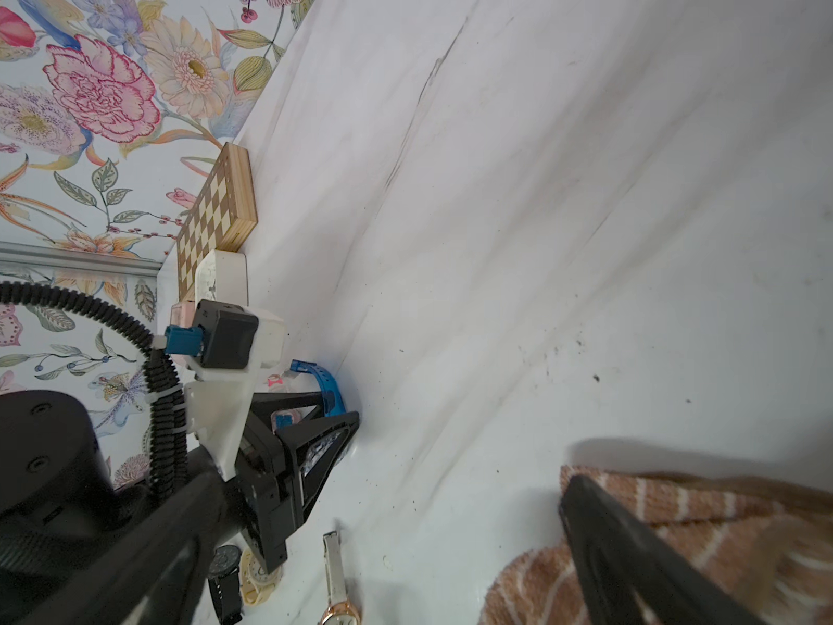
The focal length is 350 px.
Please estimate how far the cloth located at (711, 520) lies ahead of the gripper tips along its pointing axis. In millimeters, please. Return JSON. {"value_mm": 21}
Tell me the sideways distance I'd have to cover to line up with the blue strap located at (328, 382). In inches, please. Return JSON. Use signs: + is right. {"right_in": -2.2}
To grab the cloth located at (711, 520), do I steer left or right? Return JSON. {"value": "right"}
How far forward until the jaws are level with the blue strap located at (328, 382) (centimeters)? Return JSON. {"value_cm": 18.2}
